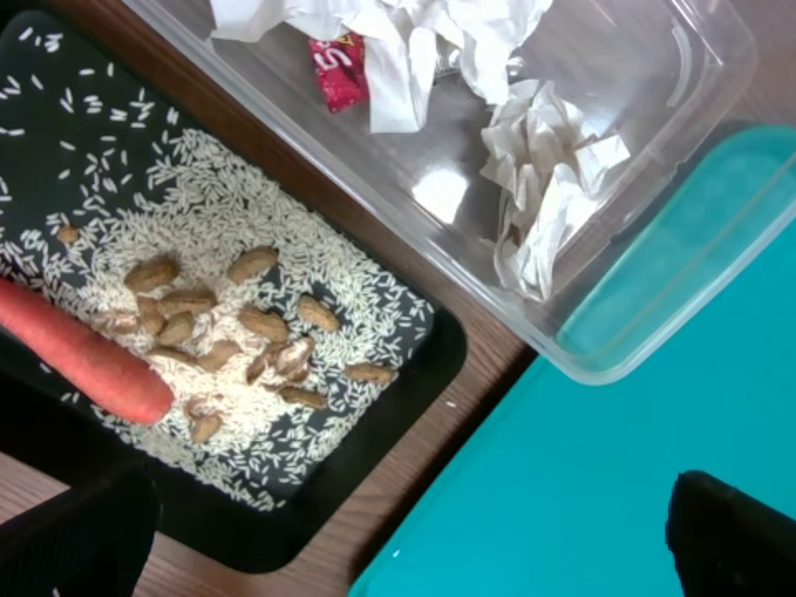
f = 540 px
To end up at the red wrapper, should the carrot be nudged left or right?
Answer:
right
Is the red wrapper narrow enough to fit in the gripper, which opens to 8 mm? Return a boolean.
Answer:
false
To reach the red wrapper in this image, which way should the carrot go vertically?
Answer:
up
